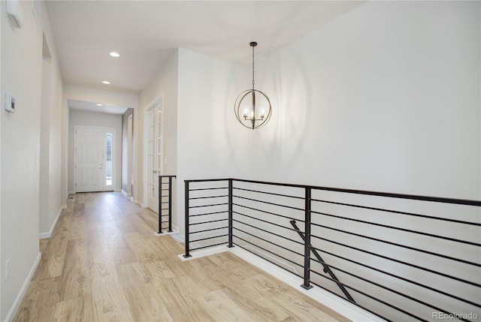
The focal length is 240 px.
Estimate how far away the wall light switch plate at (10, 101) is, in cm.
150.4
